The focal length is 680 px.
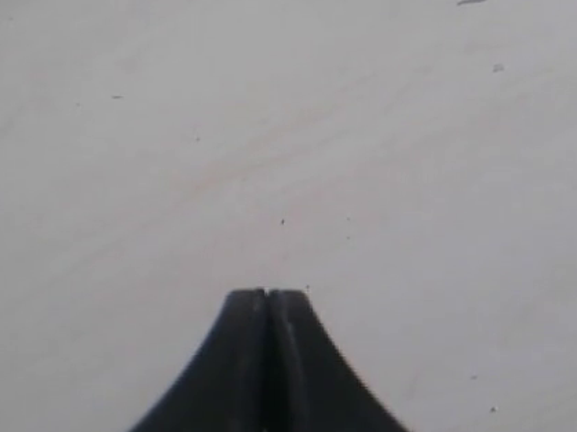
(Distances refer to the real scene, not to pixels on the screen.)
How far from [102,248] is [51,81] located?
0.077 m

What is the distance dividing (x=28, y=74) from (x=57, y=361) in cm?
12.6

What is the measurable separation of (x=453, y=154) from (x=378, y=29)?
0.065 m

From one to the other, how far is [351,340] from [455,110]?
0.367ft

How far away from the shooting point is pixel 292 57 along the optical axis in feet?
0.977

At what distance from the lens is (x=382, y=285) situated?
0.306 m

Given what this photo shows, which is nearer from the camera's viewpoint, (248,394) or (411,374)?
(248,394)

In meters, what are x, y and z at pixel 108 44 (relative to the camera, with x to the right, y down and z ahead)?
(-0.080, -0.076, 0.294)

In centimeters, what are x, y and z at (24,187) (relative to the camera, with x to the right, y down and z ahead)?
(-11.6, -1.2, 29.6)

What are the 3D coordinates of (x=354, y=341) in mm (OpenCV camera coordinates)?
(29, 55, 306)

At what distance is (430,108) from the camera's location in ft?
0.991

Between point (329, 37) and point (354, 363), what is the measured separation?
0.476ft

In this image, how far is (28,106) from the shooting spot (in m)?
0.294

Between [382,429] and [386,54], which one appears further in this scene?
[386,54]

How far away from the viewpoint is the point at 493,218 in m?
0.306

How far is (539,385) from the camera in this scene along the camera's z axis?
0.311 metres

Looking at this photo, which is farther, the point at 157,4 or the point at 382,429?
the point at 157,4

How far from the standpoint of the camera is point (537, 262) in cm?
30.8

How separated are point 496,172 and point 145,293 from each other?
0.165 meters

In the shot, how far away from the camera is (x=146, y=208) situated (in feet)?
0.980

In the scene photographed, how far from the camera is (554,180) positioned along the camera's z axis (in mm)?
307
